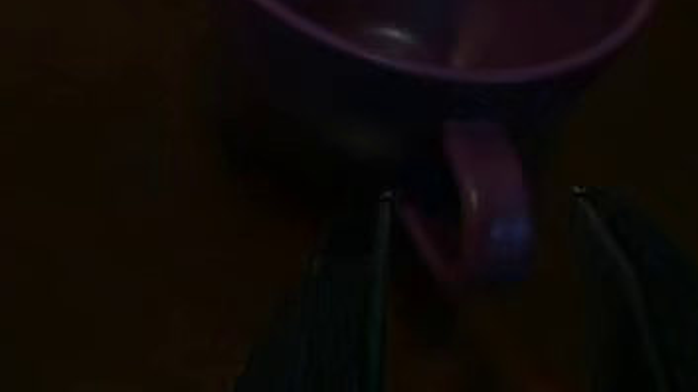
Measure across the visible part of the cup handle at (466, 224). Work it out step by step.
Physical size ≈ 2.7 cm
Edges: (450, 124), (477, 288)
Size in pixels = √((477 - 450)² + (288 - 124)²) = 166 px
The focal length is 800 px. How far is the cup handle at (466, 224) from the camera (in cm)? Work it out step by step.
Depth = focal length × physical size / size in pixels = 800 × 2.7 / 166 = 13.0 cm
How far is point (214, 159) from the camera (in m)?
0.18
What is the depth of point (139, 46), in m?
0.20
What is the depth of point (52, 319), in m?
0.16
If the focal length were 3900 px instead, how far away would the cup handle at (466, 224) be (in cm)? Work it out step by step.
Depth = focal length × physical size / size in pixels = 3900 × 2.7 / 166 = 63.4 cm
